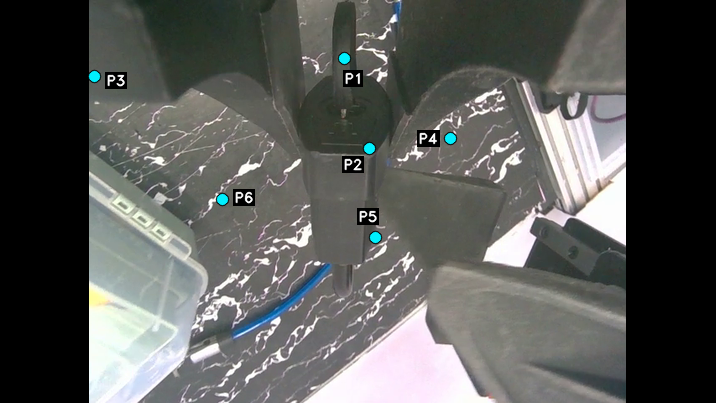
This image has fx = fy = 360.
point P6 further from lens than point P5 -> Nope
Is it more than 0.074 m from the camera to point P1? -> Yep
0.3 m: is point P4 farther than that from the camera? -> Yep
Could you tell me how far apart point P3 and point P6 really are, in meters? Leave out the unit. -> 0.439
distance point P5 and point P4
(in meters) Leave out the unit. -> 0.181
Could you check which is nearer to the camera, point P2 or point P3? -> point P3
